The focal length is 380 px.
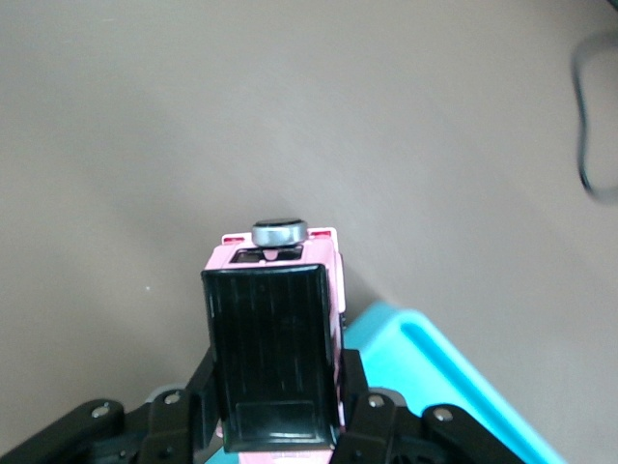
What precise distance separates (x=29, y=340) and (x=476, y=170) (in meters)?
0.420

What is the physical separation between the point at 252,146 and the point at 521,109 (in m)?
0.237

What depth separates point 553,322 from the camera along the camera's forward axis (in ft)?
1.057

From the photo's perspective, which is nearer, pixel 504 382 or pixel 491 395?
pixel 491 395

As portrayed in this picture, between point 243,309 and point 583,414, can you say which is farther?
point 583,414

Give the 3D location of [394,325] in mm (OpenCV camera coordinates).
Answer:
(61, 67, 274)

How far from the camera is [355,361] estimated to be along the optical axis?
14.4 cm

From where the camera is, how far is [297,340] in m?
0.125

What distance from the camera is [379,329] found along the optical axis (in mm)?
270

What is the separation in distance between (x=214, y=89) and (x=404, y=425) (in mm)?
304

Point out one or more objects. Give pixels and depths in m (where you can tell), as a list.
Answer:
- bin [455,378]
- jeep [276,339]: 0.125 m

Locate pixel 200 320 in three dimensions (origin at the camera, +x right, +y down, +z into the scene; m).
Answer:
(-0.097, 0.076, 0.325)

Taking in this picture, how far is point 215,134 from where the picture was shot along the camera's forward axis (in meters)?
0.326

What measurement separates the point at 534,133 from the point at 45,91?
431 mm

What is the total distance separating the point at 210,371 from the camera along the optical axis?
136 mm

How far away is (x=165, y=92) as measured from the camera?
32.6cm

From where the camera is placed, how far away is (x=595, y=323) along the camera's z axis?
0.322 metres

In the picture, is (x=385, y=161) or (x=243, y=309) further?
(x=385, y=161)
